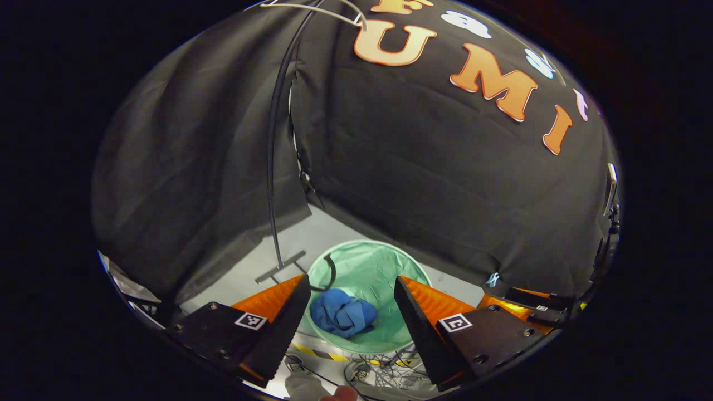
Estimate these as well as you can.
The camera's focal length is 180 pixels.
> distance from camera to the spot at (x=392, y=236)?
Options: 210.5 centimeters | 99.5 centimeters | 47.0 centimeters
99.5 centimeters
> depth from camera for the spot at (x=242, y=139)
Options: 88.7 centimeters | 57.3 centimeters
57.3 centimeters
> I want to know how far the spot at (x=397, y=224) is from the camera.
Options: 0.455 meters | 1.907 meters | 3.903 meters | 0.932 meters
0.932 meters
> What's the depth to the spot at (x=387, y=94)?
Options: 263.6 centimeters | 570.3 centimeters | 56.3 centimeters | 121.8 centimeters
56.3 centimeters
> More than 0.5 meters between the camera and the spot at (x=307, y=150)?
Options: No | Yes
Yes
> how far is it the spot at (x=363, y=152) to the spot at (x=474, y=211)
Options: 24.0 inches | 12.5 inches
24.0 inches
